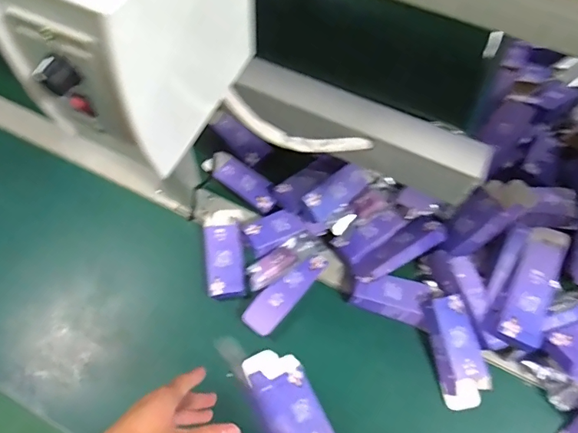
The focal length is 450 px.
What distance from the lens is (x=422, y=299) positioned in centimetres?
68.1

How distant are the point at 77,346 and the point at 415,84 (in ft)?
1.95

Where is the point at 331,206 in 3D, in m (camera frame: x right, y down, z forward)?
(0.063, -0.015, 0.701)

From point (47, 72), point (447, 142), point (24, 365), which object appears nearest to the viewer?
point (47, 72)

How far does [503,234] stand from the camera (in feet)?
2.25

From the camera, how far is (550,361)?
2.173 ft

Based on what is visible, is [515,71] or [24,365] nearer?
[24,365]

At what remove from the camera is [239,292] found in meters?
0.68

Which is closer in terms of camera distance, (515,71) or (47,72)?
(47,72)

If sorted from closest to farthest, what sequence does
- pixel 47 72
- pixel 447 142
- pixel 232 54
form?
pixel 47 72, pixel 232 54, pixel 447 142

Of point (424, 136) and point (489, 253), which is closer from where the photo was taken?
point (424, 136)

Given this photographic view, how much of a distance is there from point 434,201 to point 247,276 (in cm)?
31.4

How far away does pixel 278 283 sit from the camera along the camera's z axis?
0.67 metres

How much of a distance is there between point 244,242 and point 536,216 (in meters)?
0.45

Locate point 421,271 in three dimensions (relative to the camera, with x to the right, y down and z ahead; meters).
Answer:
(0.204, 0.085, 0.727)

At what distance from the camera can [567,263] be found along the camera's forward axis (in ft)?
2.39

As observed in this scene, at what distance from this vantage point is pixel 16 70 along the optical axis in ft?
0.96

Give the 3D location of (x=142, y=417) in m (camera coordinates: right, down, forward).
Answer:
(-0.127, 0.174, 0.385)

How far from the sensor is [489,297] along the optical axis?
0.65 metres

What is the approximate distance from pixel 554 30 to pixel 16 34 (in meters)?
0.44

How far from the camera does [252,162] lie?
779 millimetres

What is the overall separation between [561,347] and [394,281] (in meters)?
0.22

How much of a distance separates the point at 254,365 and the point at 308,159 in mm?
351
